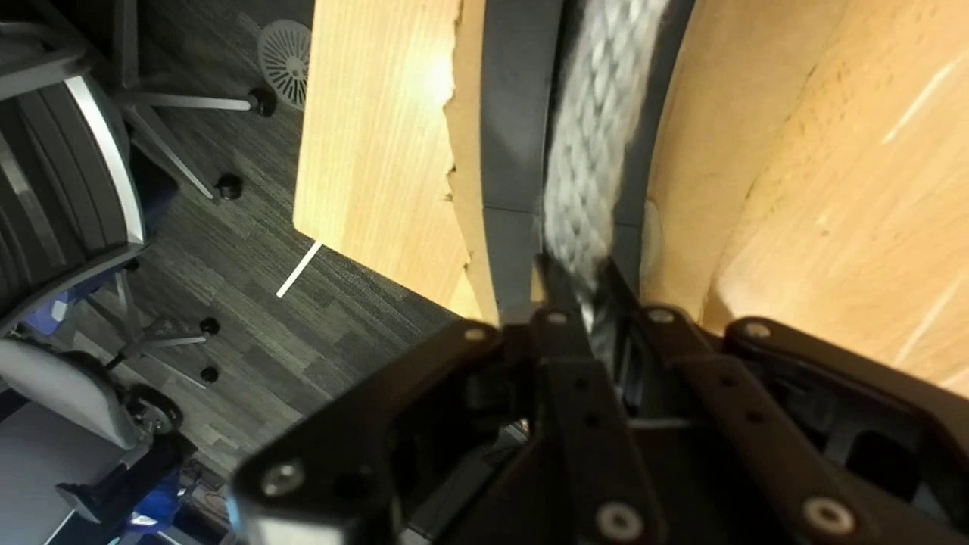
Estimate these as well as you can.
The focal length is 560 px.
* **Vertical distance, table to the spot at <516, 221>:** 0.077 meters
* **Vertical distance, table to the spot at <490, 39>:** 0.076 meters
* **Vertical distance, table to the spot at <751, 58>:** 0.055 meters
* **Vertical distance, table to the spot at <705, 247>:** 0.055 meters
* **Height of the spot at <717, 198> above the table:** 0.056 meters
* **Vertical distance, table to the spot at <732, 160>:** 0.056 meters
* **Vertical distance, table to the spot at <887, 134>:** 0.000 meters
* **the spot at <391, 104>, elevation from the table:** 0.000 meters
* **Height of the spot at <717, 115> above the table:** 0.056 meters
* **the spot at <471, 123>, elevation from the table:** 0.059 meters
